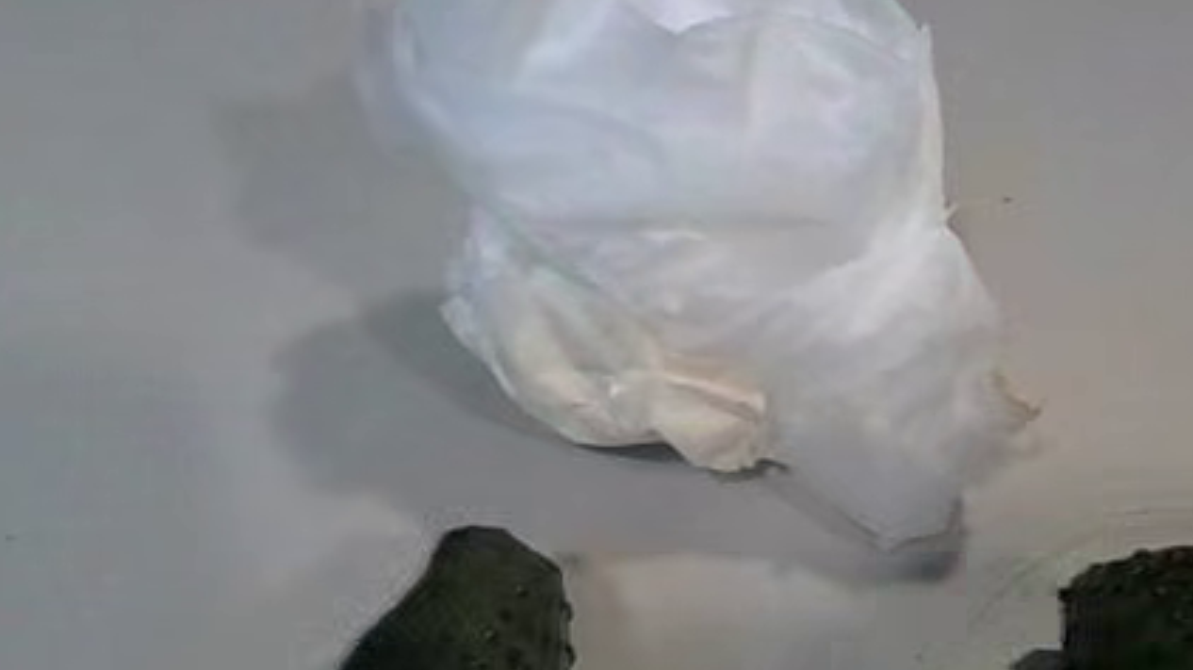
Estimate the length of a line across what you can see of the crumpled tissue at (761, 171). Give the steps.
True size ≈ 4.3 cm
Opposite edges: (461, 251), (939, 124)
Size in the image = √((939 − 461)² + (251 − 124)²) = 495 px
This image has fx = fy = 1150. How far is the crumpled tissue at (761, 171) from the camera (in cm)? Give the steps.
Distance from the camera = focal length × true size / size in the image = 1150 × 4.3 / 495 = 10.0 cm
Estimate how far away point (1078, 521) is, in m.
0.109
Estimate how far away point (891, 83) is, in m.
0.093
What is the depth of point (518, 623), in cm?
8.6
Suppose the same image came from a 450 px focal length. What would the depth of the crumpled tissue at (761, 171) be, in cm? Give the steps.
Distance from the camera = focal length × true size / size in the image = 450 × 4.3 / 495 = 3.9 cm
